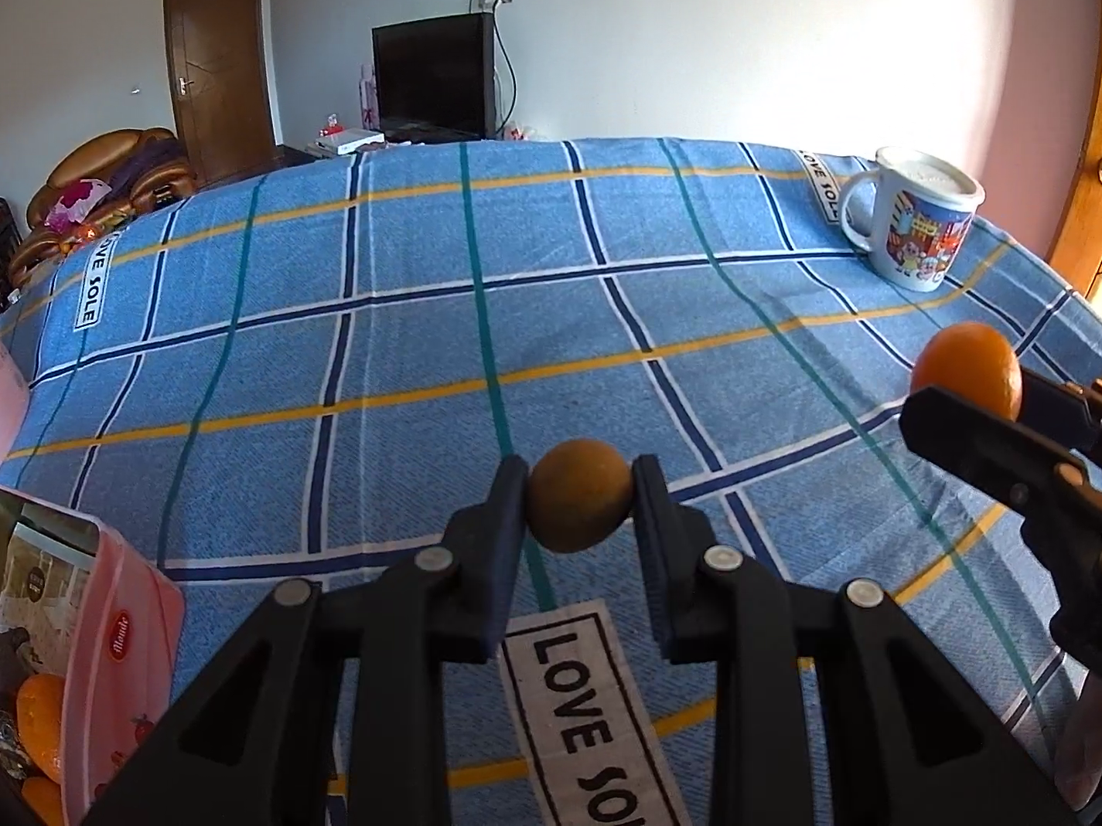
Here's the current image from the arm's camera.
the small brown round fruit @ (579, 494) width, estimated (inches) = 1.0
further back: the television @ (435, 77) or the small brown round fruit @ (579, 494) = television
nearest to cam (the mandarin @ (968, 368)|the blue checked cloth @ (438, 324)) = mandarin
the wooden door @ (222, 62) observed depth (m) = 2.475
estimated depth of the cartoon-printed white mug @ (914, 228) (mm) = 282
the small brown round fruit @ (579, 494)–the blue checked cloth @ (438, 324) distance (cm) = 16.4
